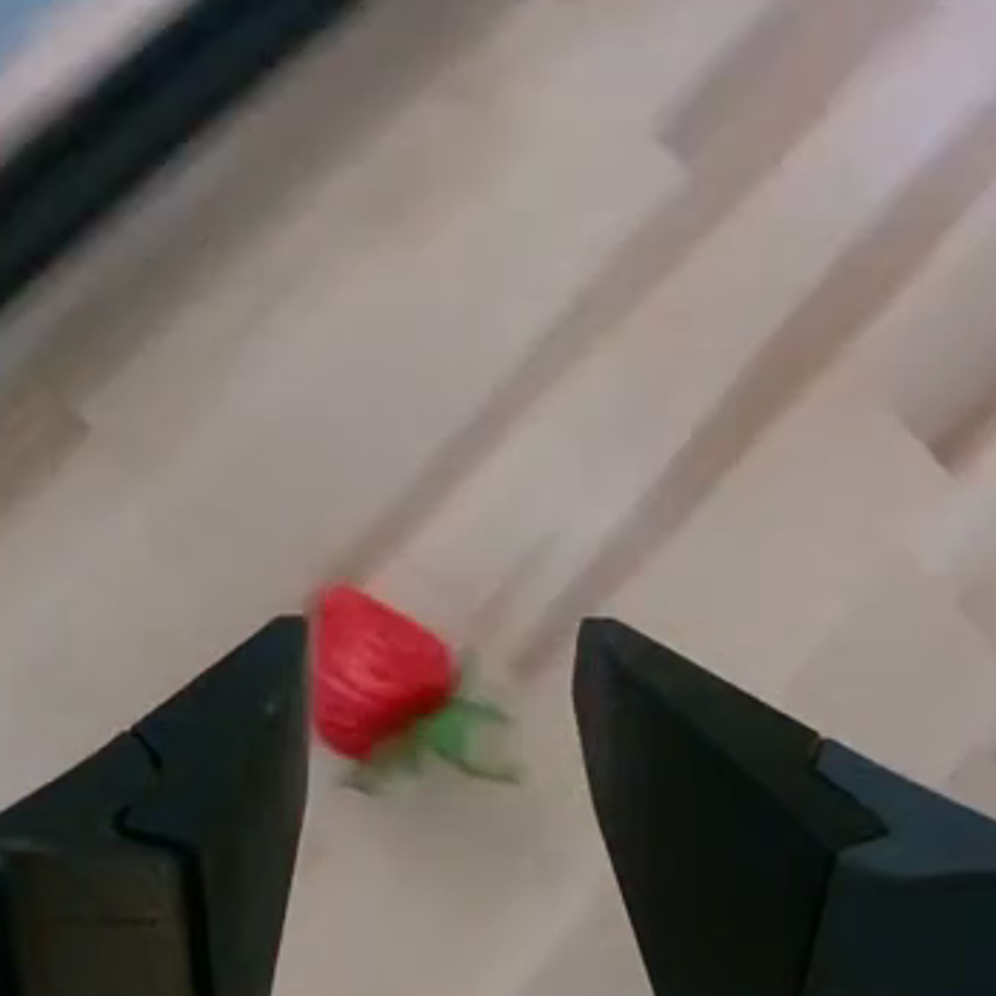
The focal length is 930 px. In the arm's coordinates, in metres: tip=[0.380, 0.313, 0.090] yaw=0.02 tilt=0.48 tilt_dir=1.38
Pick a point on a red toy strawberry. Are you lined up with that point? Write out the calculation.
Red toy strawberry: at (392, 709)
Spot straight below the gripper: (382, 645)
Error right in the image ≈ 0.002 m
Error up in the image ≈ -0.014 m
Image right, in the arm's axes = (cos(yaw), sin(yaw)) = (cos(0.02), sin(0.02)) = (1.000, 0.020)
Image up, in the arm's axes = (-sin(yaw), cos(yaw)) = (-0.020, 1.000)
Move = error right · image right + error up · image up = 0.002 · (1.000, 0.020) + (-0.014) · (-0.020, 1.000) = (0.002, -0.014) m
Target = tip + move = (0.380, 0.313) + (0.002, -0.014) = (0.382, 0.299) m
Length of the move = √(0.002² + (-0.014)²) = 0.014 m
Lined up (within 0.02 m)? 0.014 < 0.02, so yes
